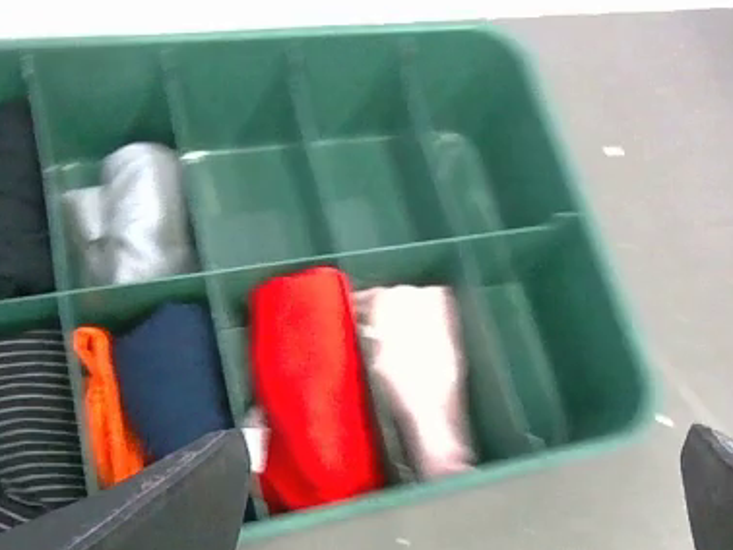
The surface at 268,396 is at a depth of 337 millimeters.
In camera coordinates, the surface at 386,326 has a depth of 373 millimeters.
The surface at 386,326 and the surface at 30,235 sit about 164 millimeters from each other.
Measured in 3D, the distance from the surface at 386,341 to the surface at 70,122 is 185 millimeters.
